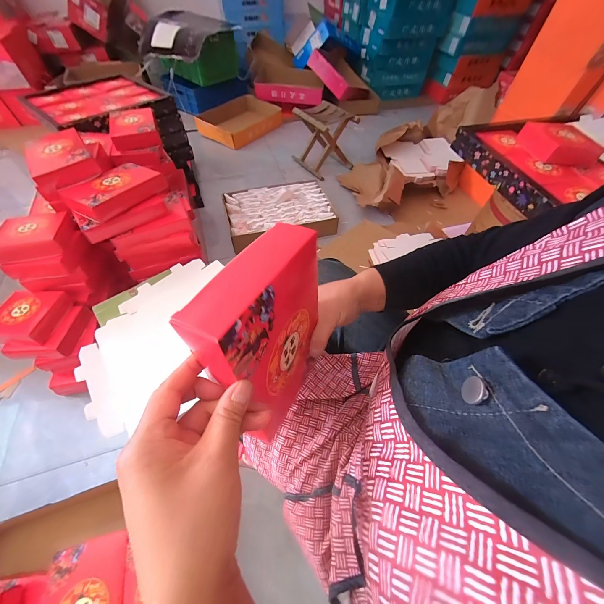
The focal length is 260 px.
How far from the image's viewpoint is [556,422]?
0.115m

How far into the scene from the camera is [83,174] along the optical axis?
624 mm

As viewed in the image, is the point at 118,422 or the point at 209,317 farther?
the point at 118,422

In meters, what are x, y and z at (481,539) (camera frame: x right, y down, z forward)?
(0.073, 0.096, 0.105)

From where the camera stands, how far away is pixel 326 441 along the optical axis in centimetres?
33.2

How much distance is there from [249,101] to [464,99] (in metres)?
1.366

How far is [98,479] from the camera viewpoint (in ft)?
2.103

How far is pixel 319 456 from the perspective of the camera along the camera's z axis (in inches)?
12.92

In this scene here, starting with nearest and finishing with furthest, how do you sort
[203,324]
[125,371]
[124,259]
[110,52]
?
[203,324] → [125,371] → [124,259] → [110,52]

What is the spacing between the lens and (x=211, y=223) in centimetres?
128.8

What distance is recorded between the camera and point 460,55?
1.917 meters

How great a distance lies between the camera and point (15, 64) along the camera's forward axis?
146.3 centimetres

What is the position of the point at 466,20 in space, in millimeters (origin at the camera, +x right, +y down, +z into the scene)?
(1108, -1895, 1743)

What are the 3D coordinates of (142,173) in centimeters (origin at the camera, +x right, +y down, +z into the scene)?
(-42.0, -33.8, 68.1)

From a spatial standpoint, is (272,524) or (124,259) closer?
(272,524)

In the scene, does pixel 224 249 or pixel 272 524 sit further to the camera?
pixel 224 249

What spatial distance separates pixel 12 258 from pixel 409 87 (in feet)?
9.069

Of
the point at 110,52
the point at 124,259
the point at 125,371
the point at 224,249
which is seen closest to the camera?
the point at 125,371

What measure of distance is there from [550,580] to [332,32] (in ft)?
8.624

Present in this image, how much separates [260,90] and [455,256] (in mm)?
2108

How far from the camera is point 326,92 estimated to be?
6.263 ft

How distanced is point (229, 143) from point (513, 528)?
1981mm

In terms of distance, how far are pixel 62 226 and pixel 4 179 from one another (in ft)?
6.166
